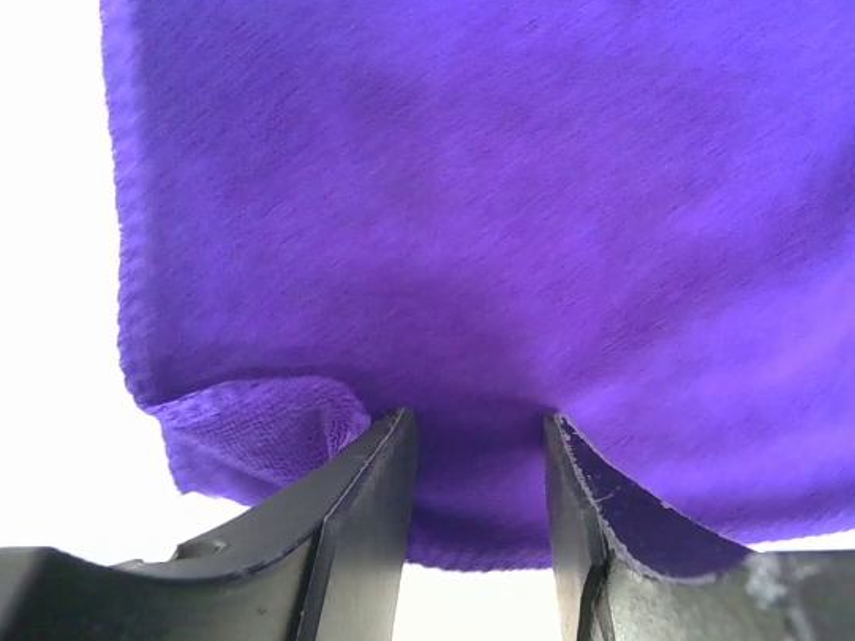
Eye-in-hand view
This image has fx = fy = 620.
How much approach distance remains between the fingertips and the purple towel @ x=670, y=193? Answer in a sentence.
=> Measured along the approach axis, the fingertips are short of the purple towel by 0.034 m.
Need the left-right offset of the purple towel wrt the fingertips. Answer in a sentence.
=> For the fingers to line up with the purple towel, the hand should shift 0.045 m right.
